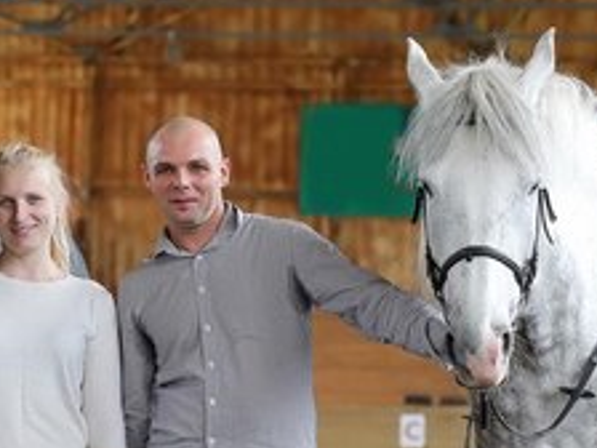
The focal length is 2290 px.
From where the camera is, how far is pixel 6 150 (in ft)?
18.3

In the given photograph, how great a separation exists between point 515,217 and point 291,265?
57 cm

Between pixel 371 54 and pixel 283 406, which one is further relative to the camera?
pixel 371 54

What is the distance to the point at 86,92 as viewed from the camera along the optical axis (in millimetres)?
34284

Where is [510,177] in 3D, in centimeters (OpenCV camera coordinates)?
(51, -11, 556)

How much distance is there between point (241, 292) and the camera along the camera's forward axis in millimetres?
5595

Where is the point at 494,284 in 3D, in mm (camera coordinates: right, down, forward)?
(461, 141, 5380)

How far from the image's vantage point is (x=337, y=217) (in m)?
33.0

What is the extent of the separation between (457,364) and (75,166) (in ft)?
94.8

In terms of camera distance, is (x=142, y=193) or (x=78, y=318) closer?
(x=78, y=318)

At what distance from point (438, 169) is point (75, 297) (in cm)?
93

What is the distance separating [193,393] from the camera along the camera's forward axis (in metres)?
5.55

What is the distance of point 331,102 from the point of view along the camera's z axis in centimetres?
3336

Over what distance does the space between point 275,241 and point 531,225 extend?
63 cm

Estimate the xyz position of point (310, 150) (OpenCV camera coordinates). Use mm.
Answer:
(173, -1047, 32891)

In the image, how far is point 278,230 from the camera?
5.67 metres

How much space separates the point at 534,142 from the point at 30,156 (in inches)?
48.0

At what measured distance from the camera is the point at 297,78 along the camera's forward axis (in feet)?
111

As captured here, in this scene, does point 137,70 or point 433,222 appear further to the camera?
point 137,70

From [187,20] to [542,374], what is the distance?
1149 inches

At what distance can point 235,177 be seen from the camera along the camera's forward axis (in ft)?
110
